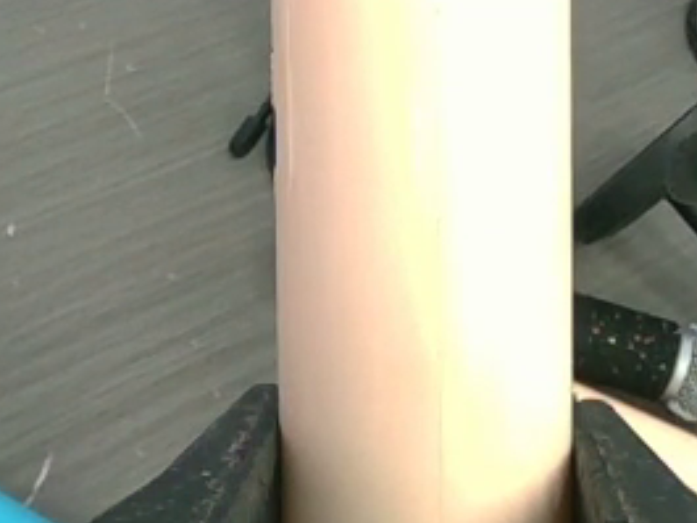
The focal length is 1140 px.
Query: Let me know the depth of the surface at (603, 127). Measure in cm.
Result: 63.3 cm, roughly.
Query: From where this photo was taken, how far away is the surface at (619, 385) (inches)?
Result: Depth: 20.6 in.
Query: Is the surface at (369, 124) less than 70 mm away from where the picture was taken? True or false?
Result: false
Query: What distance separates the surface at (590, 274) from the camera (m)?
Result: I'd say 0.582 m.
